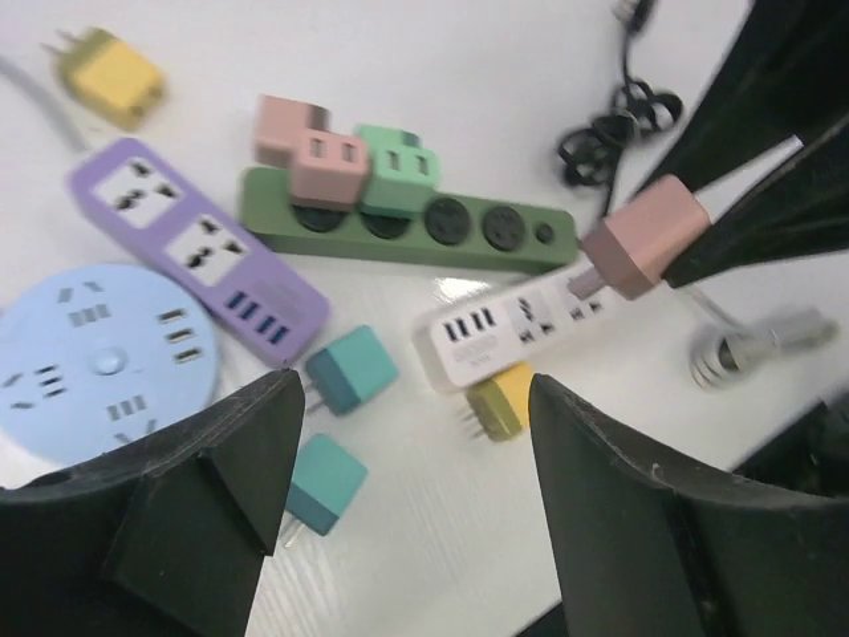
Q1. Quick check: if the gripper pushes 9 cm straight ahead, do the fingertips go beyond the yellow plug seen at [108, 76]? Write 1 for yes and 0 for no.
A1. 0

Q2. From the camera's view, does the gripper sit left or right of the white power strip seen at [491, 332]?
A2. left

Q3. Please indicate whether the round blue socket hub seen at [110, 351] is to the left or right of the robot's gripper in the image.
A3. left

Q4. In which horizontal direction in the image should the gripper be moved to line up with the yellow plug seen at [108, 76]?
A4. left

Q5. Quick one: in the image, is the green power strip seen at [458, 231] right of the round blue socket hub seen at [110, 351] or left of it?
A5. right

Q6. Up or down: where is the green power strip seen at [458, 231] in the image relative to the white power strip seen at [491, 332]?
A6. up

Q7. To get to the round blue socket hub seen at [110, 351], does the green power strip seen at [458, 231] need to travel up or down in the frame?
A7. down

